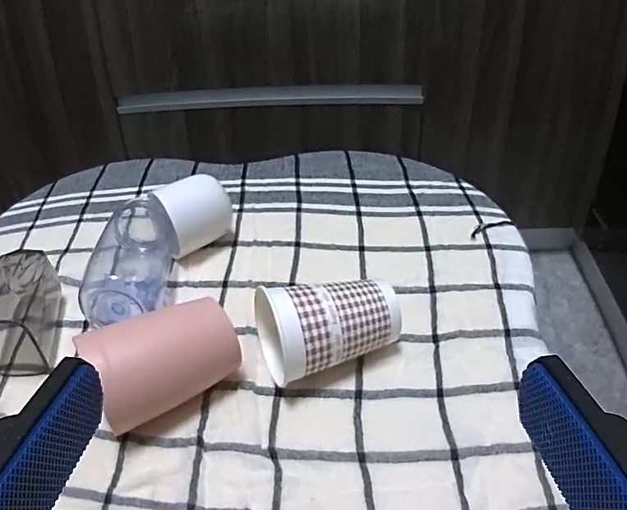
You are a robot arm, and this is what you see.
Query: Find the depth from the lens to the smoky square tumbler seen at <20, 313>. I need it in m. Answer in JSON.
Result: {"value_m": 0.327}
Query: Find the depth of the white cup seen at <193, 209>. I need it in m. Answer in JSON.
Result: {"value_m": 0.434}
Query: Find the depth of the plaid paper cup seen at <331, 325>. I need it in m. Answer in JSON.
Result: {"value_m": 0.331}
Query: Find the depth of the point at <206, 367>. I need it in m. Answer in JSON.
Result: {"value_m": 0.325}
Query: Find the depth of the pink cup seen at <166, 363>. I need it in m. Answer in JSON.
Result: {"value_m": 0.310}
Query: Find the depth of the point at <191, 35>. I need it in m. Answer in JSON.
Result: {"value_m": 0.803}
